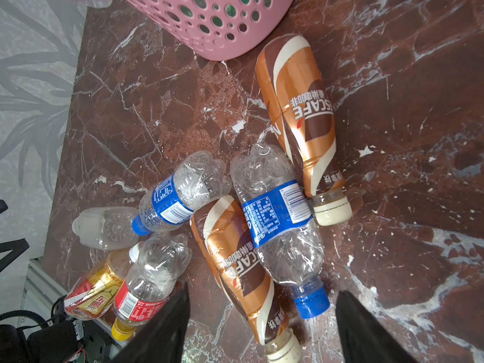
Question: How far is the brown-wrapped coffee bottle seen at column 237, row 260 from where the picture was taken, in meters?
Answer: 0.192 meters

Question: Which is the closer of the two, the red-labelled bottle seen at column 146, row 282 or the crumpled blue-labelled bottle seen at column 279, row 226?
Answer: the crumpled blue-labelled bottle

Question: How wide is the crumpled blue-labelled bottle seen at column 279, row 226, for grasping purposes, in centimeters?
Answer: 6.0 centimeters

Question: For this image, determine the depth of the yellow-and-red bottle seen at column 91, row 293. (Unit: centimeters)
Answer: 29.0 centimeters

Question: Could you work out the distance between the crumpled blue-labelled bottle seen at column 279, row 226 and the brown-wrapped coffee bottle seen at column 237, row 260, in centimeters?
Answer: 4.9 centimeters

